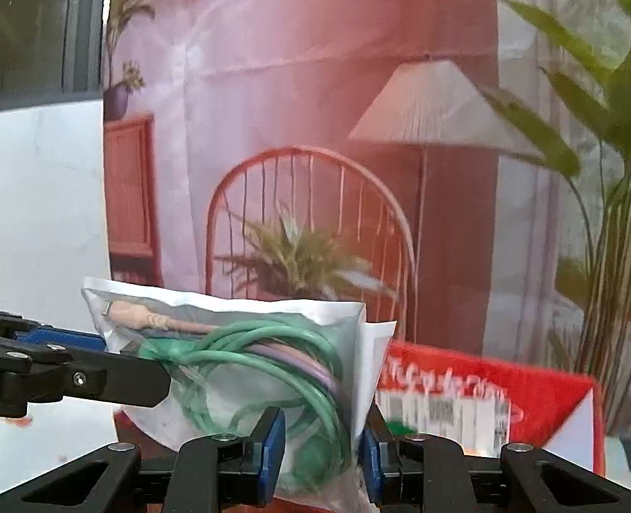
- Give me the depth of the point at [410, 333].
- 71.9 cm
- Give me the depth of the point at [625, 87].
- 49.4 cm
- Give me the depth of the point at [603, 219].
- 54.3 cm
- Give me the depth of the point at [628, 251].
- 52.9 cm
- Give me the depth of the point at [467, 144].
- 62.6 cm
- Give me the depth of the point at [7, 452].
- 42.4 cm
